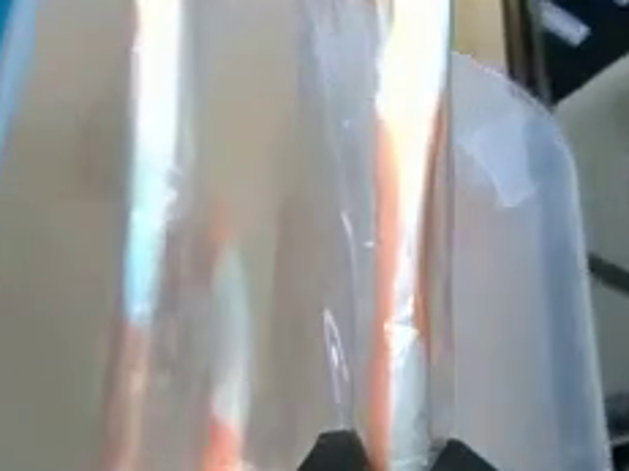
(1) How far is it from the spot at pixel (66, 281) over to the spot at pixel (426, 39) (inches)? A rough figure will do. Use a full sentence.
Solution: The spot at pixel (66, 281) and the spot at pixel (426, 39) sit about 5 inches from each other.
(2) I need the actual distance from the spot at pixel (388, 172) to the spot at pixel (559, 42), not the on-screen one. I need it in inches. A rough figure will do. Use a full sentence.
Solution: The distance separating the spot at pixel (388, 172) and the spot at pixel (559, 42) is roughly 22 inches.
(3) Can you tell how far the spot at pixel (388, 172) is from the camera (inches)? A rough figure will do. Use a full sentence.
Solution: The distance from the camera to the spot at pixel (388, 172) is 4 inches.
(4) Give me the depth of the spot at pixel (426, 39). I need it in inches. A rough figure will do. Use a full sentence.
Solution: Seen from the camera, the spot at pixel (426, 39) lies at a depth of 4 inches.
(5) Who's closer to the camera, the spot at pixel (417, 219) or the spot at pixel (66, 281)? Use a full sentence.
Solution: Checking the spot at pixel (417, 219) against the spot at pixel (66, 281), the one with less depth is the spot at pixel (417, 219).
